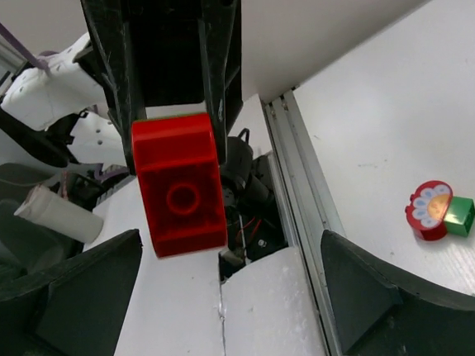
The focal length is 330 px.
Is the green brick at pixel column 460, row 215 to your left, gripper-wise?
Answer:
no
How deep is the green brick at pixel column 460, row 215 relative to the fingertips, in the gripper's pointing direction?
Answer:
12.0 cm more.
